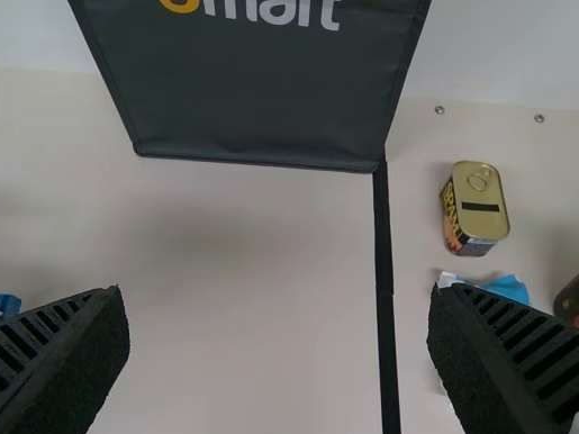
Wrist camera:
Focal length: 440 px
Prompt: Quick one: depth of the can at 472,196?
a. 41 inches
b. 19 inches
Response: b

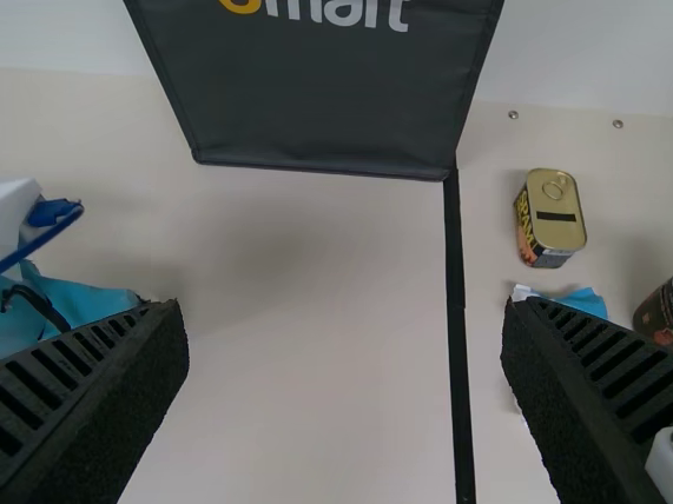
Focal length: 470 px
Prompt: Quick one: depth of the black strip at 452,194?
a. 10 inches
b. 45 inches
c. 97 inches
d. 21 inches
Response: d

